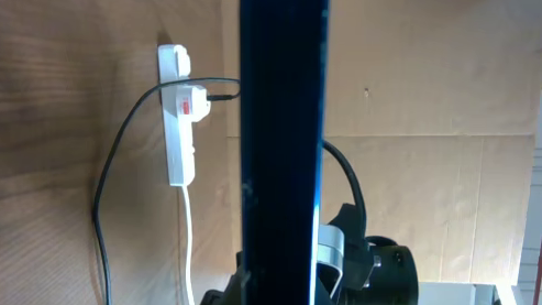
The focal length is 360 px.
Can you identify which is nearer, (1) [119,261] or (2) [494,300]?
(1) [119,261]

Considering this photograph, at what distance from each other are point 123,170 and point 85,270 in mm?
115

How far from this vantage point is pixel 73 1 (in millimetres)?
316

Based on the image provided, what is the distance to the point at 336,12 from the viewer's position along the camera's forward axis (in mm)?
840

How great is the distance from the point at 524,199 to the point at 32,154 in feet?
3.369

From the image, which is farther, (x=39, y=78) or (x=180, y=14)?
(x=180, y=14)

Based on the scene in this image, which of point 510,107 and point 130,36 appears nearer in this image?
point 130,36

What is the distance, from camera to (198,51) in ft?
2.291

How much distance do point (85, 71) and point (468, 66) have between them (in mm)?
817

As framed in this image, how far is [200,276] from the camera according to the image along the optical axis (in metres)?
0.692

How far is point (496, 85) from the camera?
0.828 m

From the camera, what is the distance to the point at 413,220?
36.69 inches

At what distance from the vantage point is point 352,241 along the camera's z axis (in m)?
0.177

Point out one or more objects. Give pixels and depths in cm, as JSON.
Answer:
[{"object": "socket", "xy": [177, 121], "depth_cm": 51.7}]

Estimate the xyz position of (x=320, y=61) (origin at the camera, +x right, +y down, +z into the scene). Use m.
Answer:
(0.007, -0.013, 0.050)

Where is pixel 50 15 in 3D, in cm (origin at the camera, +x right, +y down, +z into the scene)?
(-17.6, -10.9, 28.6)

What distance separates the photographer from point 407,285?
25.5 cm

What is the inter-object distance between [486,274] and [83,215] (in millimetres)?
1004
